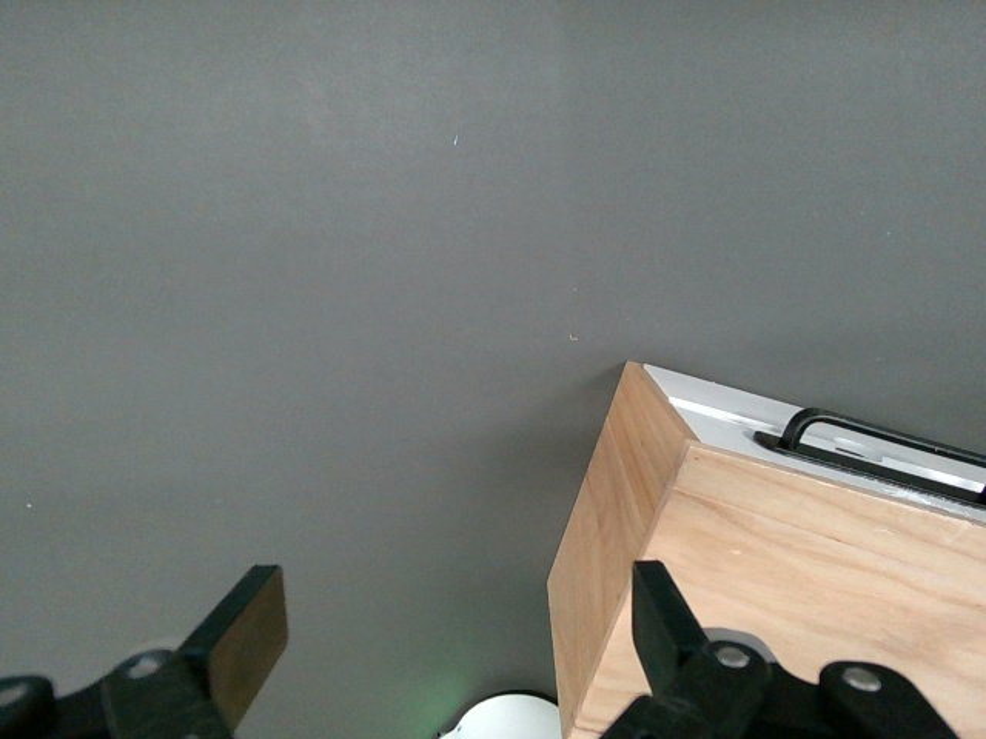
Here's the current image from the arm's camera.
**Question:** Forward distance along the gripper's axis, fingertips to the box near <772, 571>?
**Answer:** 22.0 cm

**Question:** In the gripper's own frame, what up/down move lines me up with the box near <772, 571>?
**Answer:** 8.7 cm down

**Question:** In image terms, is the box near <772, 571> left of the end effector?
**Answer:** no

